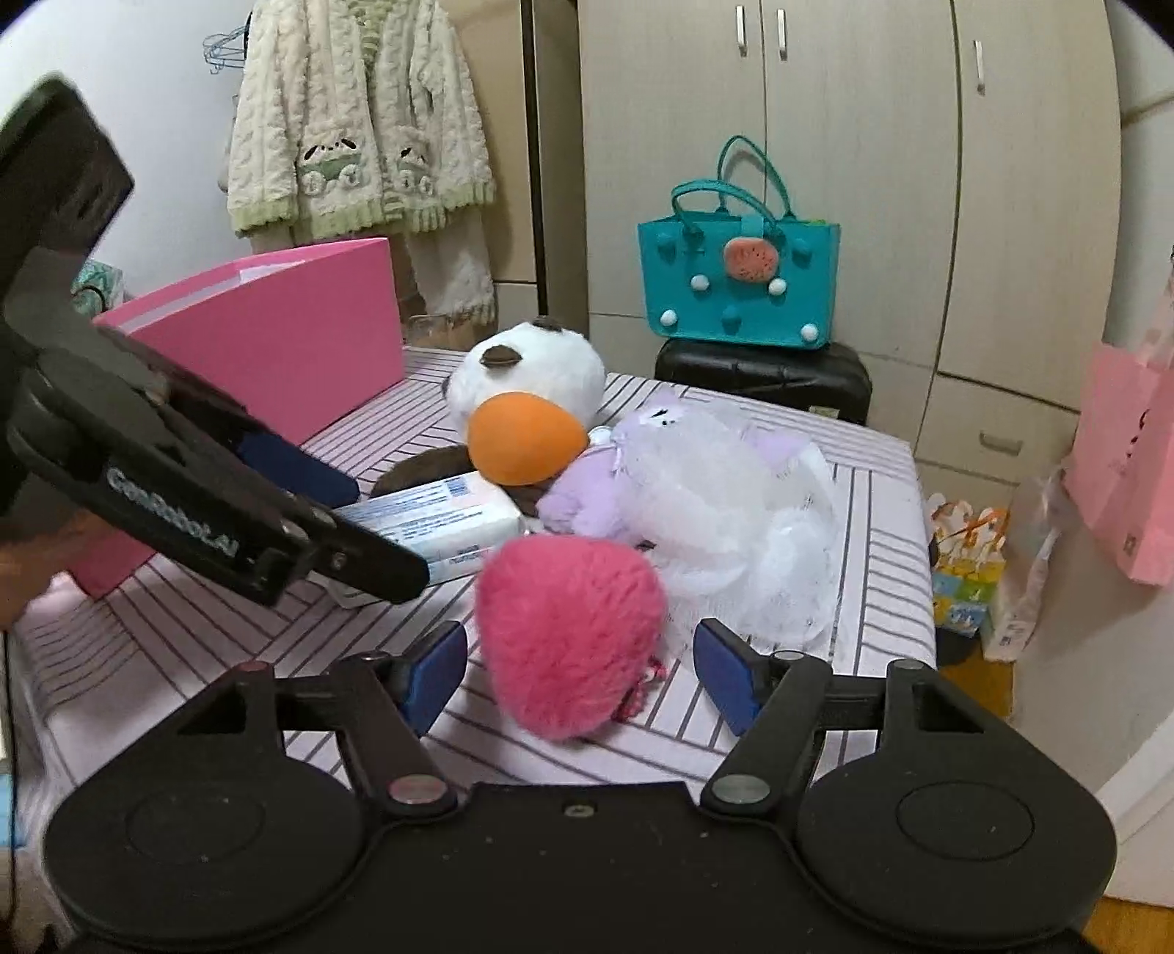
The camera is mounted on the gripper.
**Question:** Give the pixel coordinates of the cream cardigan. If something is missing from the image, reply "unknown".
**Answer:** 359,116

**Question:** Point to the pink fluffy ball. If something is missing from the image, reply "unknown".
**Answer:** 569,631

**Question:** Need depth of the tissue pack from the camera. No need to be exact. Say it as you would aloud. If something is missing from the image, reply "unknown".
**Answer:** twenty-one centimetres

